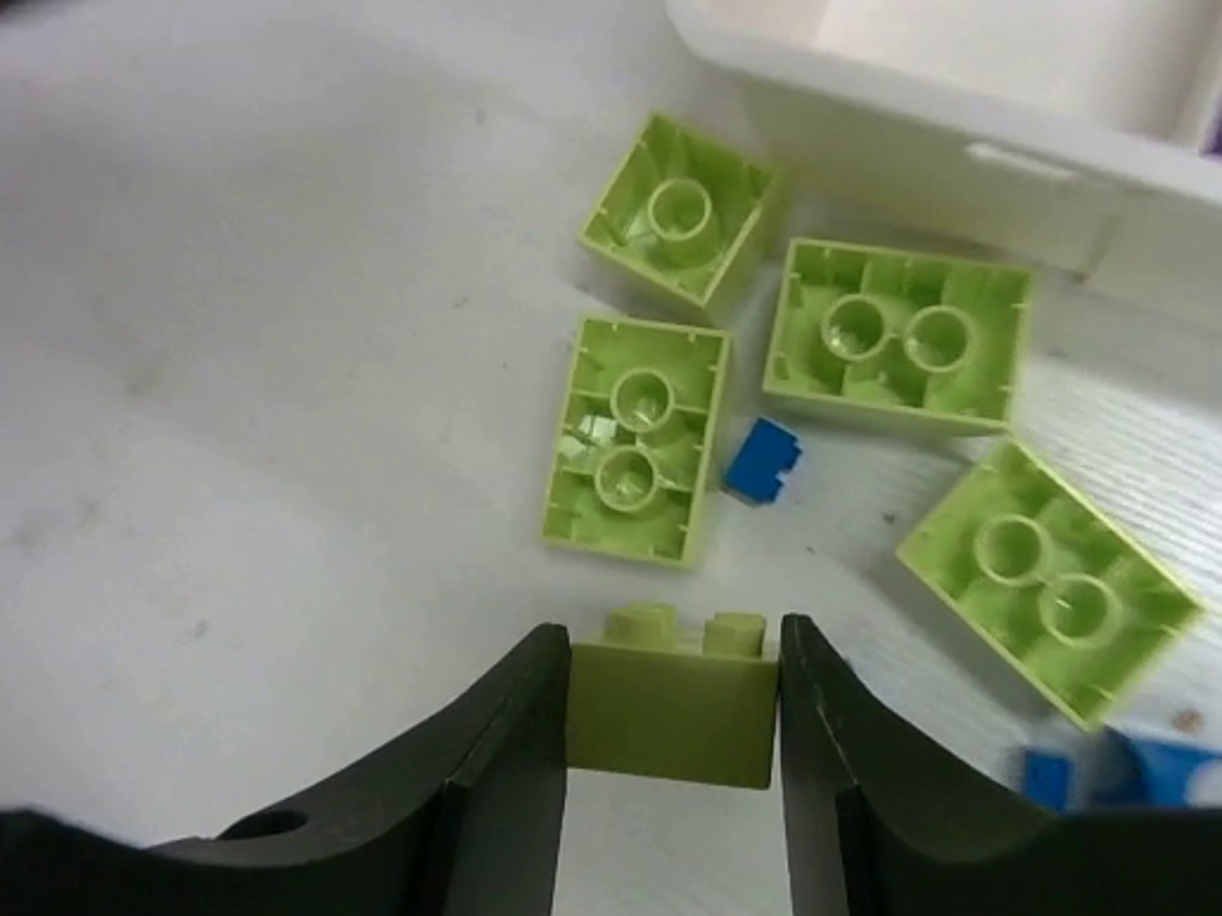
The span of the lime-green brick at [1019, 554] from edge to edge is 3.0 centimetres.
Relative to the camera, the lime-green brick at [1019, 554] sits at a depth of 17.3 centimetres.
Physically, the lime-green brick at [1019, 554] is about 4.6 centimetres in length.
